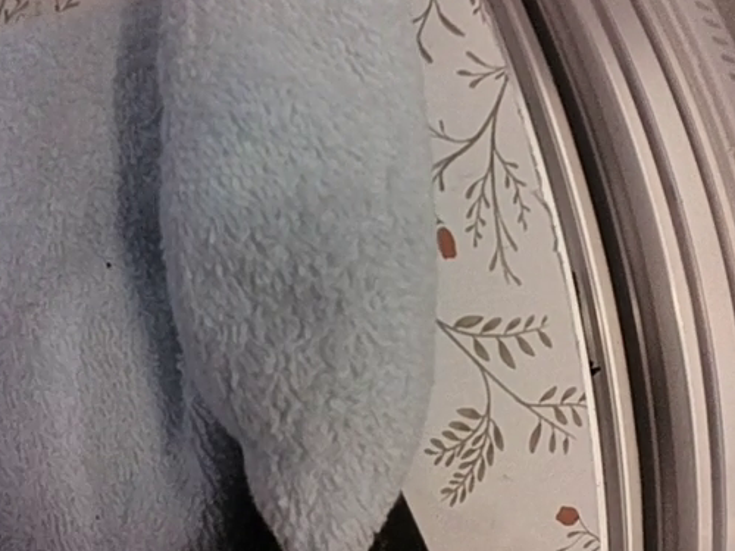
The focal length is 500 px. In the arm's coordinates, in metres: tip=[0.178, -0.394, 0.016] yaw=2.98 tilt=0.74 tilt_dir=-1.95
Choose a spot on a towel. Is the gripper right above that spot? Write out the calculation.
Towel: pixel (100, 190)
Going straight down, the gripper lands at: (328, 483)
Offset right in the picture ~ -0.050 m
Offset up in the picture ~ 0.061 m
Picture right, in the arm's axes = (cos(yaw), sin(yaw)) = (cos(2.98), sin(2.98)) = (-0.987, 0.161)
Picture up, in the arm's axes = (-sin(yaw), cos(yaw)) = (-0.161, -0.987)
Move = offset right * picture right + offset up * picture up = -0.050 * (-0.987, 0.161) + 0.061 * (-0.161, -0.987) = (0.040, -0.068) m
Goal = tip + move = (0.178, -0.394) + (0.040, -0.068) = (0.218, -0.462) m
Distance to move = sqrt(0.040**2 + (-0.068)**2) = 0.079 m
Lined up (within 0.02 m)? 0.079 >= 0.02, so no
